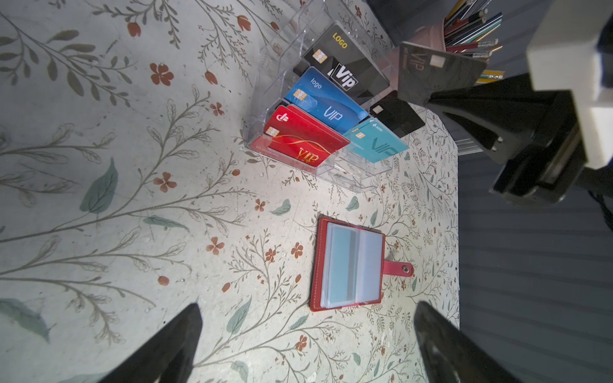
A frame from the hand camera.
Prompt: Does the dark card located at column 433, row 71 appear somewhere other than left of the photo's centre?
Response: yes

Prompt: Along the camera's left-right direction, which way would the red card located at column 305, row 140 have to move to get closer to the dark card located at column 433, row 71: right or left?
Response: right

